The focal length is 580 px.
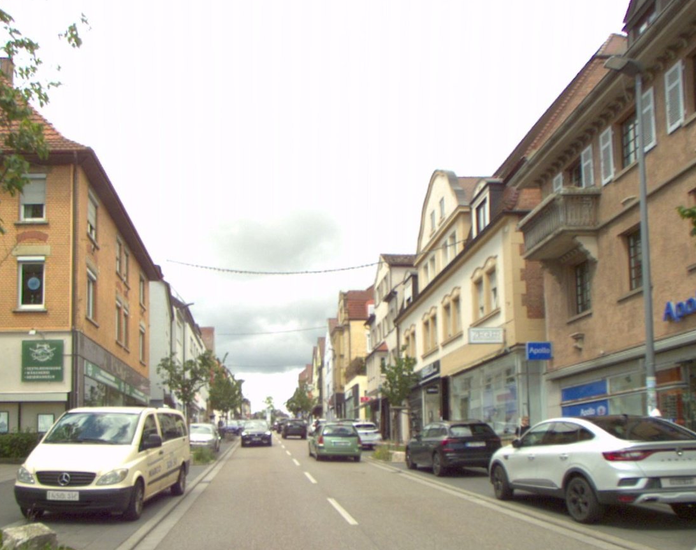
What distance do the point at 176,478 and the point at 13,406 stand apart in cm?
1115

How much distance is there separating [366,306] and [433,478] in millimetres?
47634

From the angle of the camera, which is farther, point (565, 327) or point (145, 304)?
point (145, 304)

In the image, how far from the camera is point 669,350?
1383cm

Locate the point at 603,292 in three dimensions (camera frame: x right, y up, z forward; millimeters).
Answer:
(6650, -643, 16953)

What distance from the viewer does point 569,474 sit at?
873 centimetres

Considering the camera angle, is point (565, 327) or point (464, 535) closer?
point (464, 535)

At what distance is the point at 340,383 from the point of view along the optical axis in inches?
2420

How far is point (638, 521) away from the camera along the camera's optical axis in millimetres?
9267

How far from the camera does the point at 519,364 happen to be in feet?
71.4

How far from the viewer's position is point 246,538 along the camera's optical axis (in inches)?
299

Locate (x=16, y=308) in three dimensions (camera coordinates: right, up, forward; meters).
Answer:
(-11.78, -1.01, 19.55)

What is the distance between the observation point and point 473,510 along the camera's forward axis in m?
10.7

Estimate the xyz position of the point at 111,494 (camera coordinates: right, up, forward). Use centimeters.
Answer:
(-348, -313, 770)

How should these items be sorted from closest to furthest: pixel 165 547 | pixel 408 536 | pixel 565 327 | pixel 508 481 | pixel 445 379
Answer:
pixel 165 547
pixel 408 536
pixel 508 481
pixel 565 327
pixel 445 379

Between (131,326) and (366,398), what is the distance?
23695 mm

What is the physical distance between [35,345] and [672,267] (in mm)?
18801

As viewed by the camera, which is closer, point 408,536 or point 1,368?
point 408,536

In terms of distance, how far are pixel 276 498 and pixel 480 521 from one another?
4526 mm

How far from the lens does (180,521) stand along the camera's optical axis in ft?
29.4

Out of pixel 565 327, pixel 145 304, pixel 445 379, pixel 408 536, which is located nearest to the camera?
pixel 408 536

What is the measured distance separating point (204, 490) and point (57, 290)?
35.0 feet

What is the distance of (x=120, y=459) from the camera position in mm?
8325
